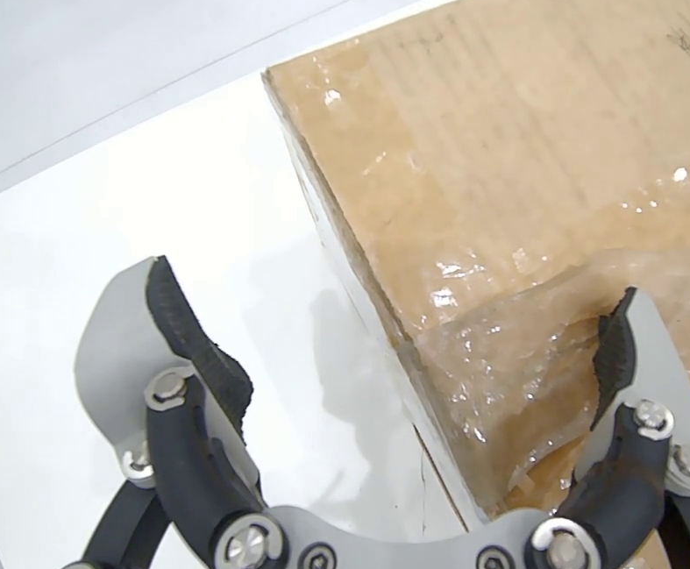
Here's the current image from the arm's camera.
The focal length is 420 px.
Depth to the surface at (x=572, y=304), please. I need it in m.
0.111
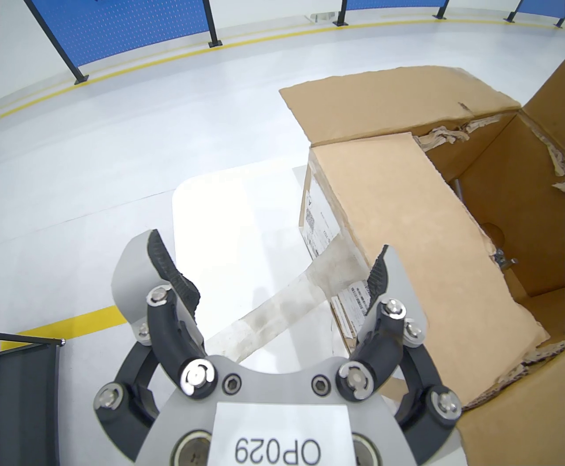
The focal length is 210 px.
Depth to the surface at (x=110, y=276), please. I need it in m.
1.010
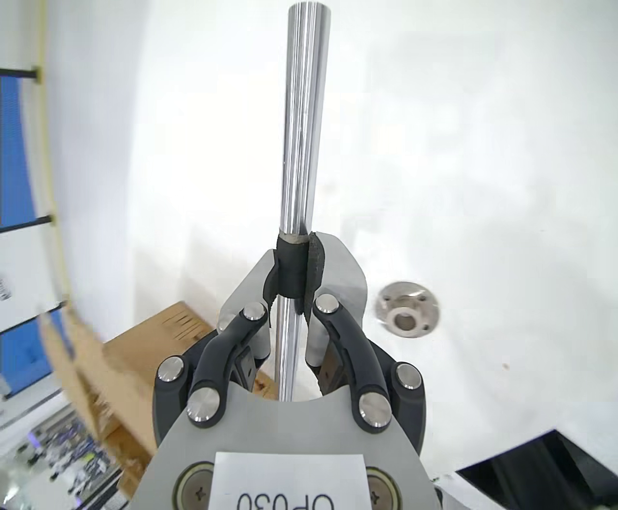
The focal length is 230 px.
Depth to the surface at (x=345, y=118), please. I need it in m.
0.189
